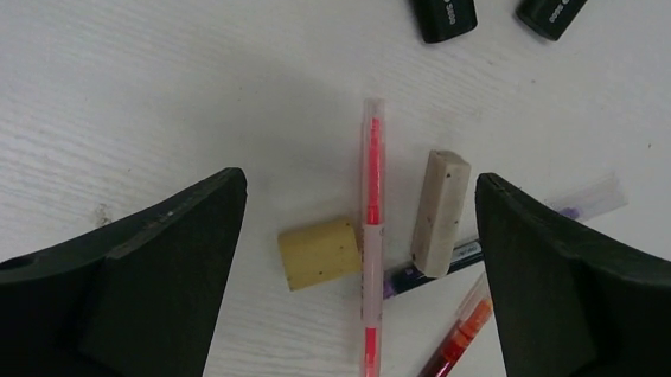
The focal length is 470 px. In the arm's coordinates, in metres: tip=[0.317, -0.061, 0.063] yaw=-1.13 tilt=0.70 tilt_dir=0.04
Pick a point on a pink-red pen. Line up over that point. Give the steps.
Pink-red pen: pixel (372, 193)
Going straight down, the gripper lands at: (325, 140)
Offset right in the image: about 0.018 m
Offset up in the image: about -0.023 m
Image right, in the arm's axes = (cos(yaw), sin(yaw)) = (cos(-1.13), sin(-1.13)) = (0.427, -0.904)
Image up, in the arm's axes = (-sin(yaw), cos(yaw)) = (0.904, 0.427)
Move = offset right * image right + offset up * image up = 0.018 * (0.427, -0.904) + (-0.023) * (0.904, 0.427) = (-0.013, -0.026) m
Target = tip + move = (0.317, -0.061) + (-0.013, -0.026) = (0.304, -0.087) m
Length of the move = sqrt((-0.013)^2 + (-0.026)^2) = 0.029 m
Lined up already (within 0.02 m)? 0.029 >= 0.02, so no
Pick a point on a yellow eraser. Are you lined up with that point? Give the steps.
Yellow eraser: pixel (320, 253)
Going straight down, the gripper lands at: (325, 140)
Offset right in the image: about -0.005 m
Offset up in the image: about -0.046 m
Image right, in the arm's axes = (cos(yaw), sin(yaw)) = (cos(-1.13), sin(-1.13)) = (0.427, -0.904)
Image up, in the arm's axes = (-sin(yaw), cos(yaw)) = (0.904, 0.427)
Move = offset right * image right + offset up * image up = -0.005 * (0.427, -0.904) + (-0.046) * (0.904, 0.427) = (-0.044, -0.015) m
Target = tip + move = (0.317, -0.061) + (-0.044, -0.015) = (0.273, -0.076) m
Length of the move = sqrt((-0.044)^2 + (-0.015)^2) = 0.046 m
Lined up (within 0.02 m)? 0.046 >= 0.02, so no
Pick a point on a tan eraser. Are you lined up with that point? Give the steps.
Tan eraser: pixel (446, 179)
Going straight down, the gripper lands at: (325, 140)
Offset right in the image: about 0.047 m
Offset up in the image: about -0.017 m
Image right, in the arm's axes = (cos(yaw), sin(yaw)) = (cos(-1.13), sin(-1.13)) = (0.427, -0.904)
Image up, in the arm's axes = (-sin(yaw), cos(yaw)) = (0.904, 0.427)
Move = offset right * image right + offset up * image up = 0.047 * (0.427, -0.904) + (-0.017) * (0.904, 0.427) = (0.005, -0.050) m
Target = tip + move = (0.317, -0.061) + (0.005, -0.050) = (0.322, -0.111) m
Length of the move = sqrt(0.005^2 + (-0.050)^2) = 0.050 m
Lined up (within 0.02 m)? 0.050 >= 0.02, so no
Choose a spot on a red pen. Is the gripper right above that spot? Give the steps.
Red pen: pixel (475, 310)
Going straight down, the gripper lands at: (325, 140)
Offset right in the image: about 0.076 m
Offset up in the image: about -0.097 m
Image right, in the arm's axes = (cos(yaw), sin(yaw)) = (cos(-1.13), sin(-1.13)) = (0.427, -0.904)
Image up, in the arm's axes = (-sin(yaw), cos(yaw)) = (0.904, 0.427)
Move = offset right * image right + offset up * image up = 0.076 * (0.427, -0.904) + (-0.097) * (0.904, 0.427) = (-0.055, -0.110) m
Target = tip + move = (0.317, -0.061) + (-0.055, -0.110) = (0.262, -0.171) m
Length of the move = sqrt((-0.055)^2 + (-0.110)^2) = 0.123 m
Lined up (within 0.02 m)? 0.123 >= 0.02, so no
